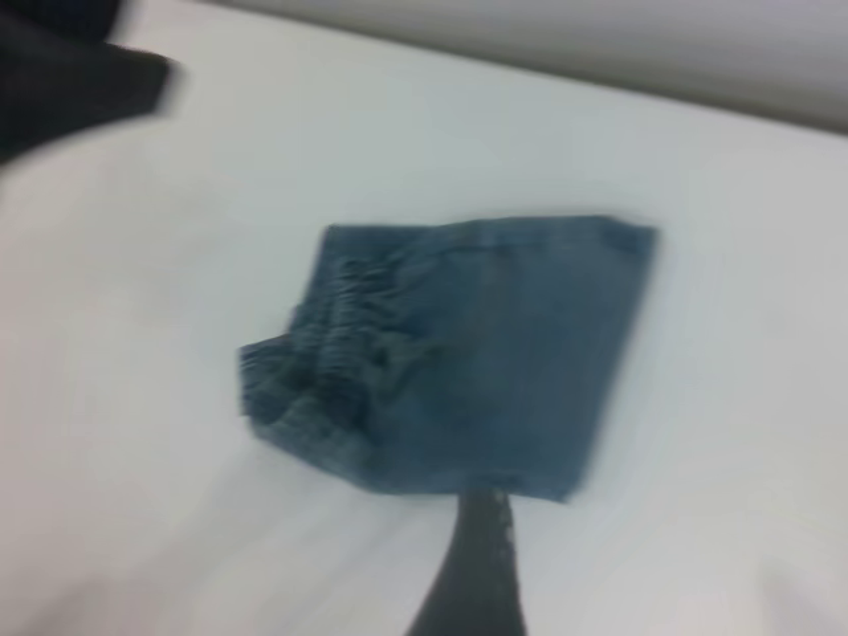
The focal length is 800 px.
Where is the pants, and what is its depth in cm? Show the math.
Location: (490, 357)
Edges: (439, 493), (452, 224)
Size in pixels = sqrt((452 - 439)**2 + (493 - 224)**2) = 269 px
Actual size ~ 20.8 cm
Distance = focal length * actual size / size in pixels = 800 * 20.8 / 269 = 61.9 cm
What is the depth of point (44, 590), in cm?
70.2
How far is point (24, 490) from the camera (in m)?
0.748
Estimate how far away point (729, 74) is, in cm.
62.1
